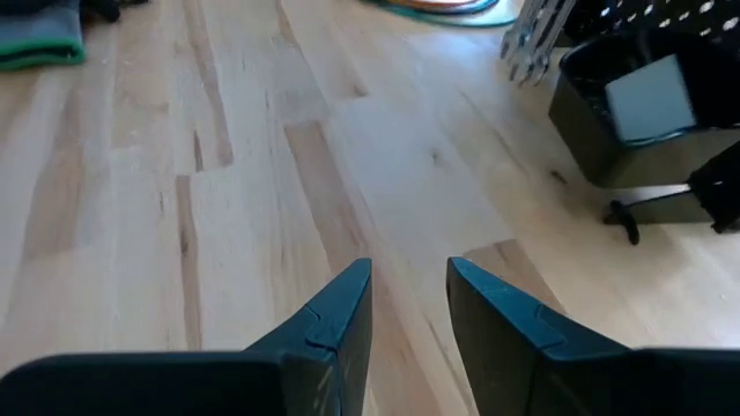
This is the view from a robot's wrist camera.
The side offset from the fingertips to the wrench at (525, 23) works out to 11 centimetres to the right.
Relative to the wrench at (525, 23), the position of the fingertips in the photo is lower.
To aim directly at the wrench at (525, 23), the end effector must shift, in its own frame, up.
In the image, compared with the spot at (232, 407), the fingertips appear higher.
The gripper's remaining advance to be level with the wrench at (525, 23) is 24 centimetres.
